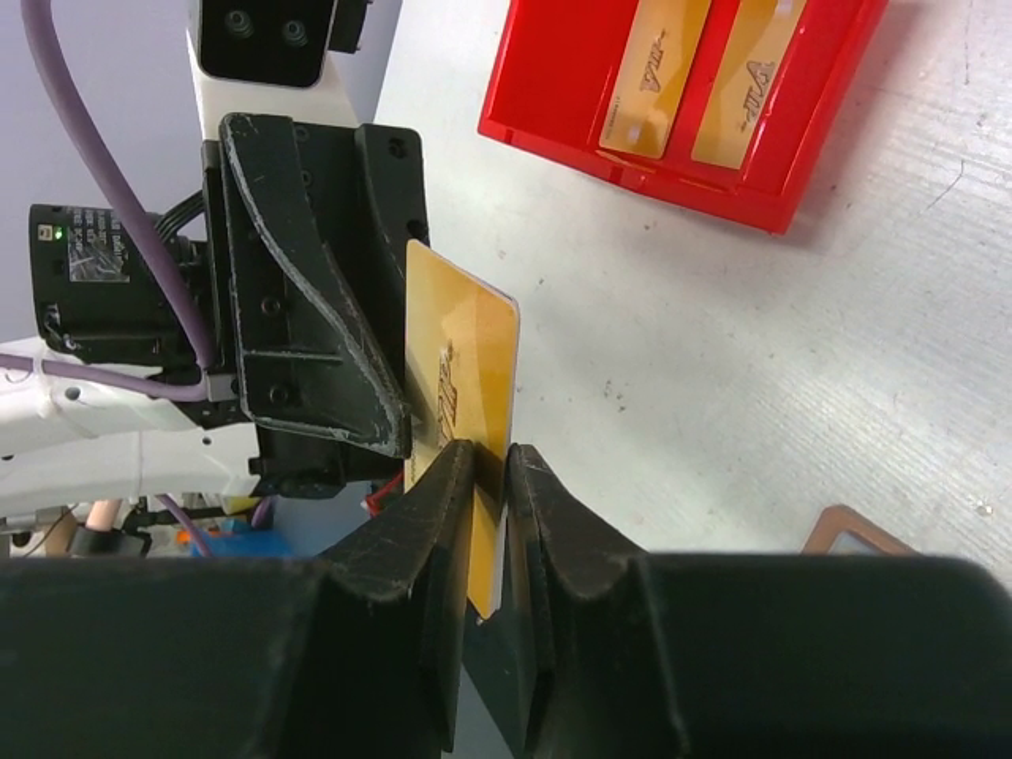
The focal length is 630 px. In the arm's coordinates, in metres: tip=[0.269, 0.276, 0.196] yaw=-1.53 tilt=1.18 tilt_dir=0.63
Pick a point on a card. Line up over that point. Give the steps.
Card: pixel (462, 331)
Spot straight below the gripper: (862, 424)
Gap right in the image: about 0.003 m
Gap up in the image: about 0.029 m
Image right, in the arm's axes = (cos(yaw), sin(yaw)) = (cos(-1.53), sin(-1.53)) = (0.041, -0.999)
Image up, in the arm's axes = (-sin(yaw), cos(yaw)) = (0.999, 0.041)
Move = gap right * image right + gap up * image up = 0.003 * (0.041, -0.999) + 0.029 * (0.999, 0.041) = (0.029, -0.002) m
Target = tip + move = (0.269, 0.276) + (0.029, -0.002) = (0.298, 0.274) m
Length of the move = sqrt(0.029^2 + (-0.002)^2) = 0.029 m
Lined up before the move (within 0.02 m)? 0.029 >= 0.02, so no
